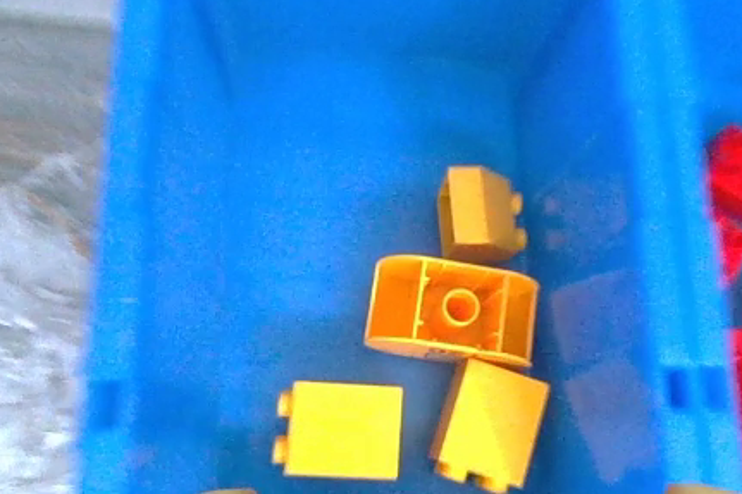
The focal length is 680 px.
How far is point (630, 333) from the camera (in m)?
0.189
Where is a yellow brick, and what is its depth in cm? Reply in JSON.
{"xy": [343, 426], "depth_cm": 23.5}
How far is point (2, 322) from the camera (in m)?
0.259
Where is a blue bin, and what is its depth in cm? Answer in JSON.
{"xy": [350, 28], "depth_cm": 28.3}
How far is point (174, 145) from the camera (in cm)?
19.9
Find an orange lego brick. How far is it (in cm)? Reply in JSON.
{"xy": [438, 308], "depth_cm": 24.7}
